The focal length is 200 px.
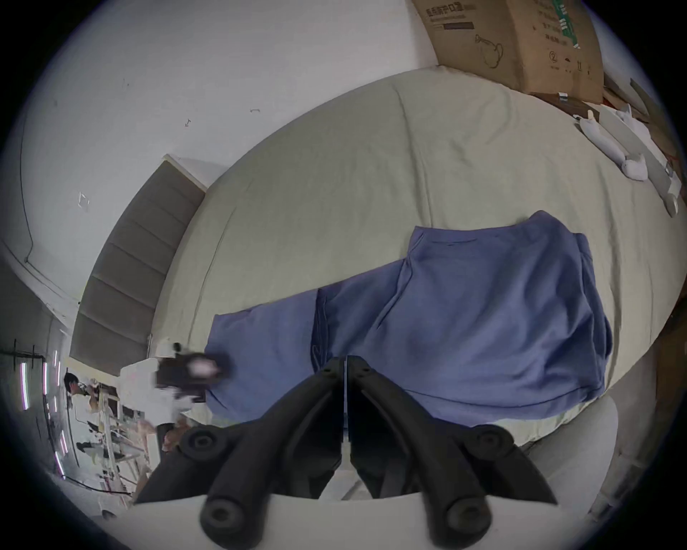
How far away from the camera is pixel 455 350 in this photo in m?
0.143

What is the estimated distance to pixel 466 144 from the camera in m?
0.240

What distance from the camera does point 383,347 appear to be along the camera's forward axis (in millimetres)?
174

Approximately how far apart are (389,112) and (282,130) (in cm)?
61.9

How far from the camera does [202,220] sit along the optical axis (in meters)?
0.687

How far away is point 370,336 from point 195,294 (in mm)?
452

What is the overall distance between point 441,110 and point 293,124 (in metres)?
0.686

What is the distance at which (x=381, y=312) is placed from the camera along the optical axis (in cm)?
19.0

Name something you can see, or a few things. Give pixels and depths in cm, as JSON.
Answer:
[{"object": "blue shirt", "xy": [465, 316], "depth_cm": 15.3}]

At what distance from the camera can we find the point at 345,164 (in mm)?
344

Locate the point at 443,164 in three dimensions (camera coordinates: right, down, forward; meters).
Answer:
(0.143, -0.159, 0.242)

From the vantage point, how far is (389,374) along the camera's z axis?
0.525ft

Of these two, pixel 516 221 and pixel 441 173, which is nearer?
pixel 516 221

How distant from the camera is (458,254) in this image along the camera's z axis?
7.15 inches

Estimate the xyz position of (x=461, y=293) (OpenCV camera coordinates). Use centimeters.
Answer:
(10.6, 1.7, 16.4)

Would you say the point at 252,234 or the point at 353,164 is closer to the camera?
the point at 353,164

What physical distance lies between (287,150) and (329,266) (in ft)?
1.671

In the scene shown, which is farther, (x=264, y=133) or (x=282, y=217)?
(x=264, y=133)
